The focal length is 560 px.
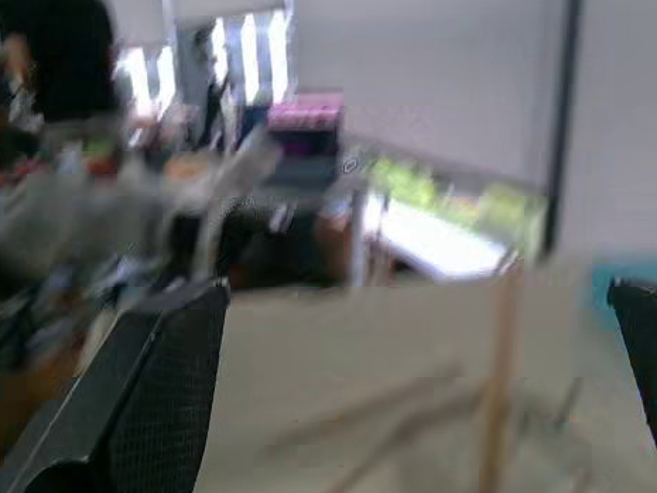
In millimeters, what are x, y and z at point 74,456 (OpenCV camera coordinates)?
(-26, 21, 56)

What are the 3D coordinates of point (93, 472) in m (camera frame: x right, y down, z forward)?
(-0.024, 0.023, 0.057)

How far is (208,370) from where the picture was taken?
89mm

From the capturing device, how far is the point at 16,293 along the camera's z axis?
1.435 ft

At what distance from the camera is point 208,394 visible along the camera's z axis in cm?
8.9

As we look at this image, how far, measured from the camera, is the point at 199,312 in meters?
0.088

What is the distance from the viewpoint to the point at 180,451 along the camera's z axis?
0.076 meters

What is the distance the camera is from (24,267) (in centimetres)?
43.2

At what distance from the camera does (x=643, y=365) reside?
9.2 cm

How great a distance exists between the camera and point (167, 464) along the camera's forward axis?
0.071m

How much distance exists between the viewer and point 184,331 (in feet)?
0.264
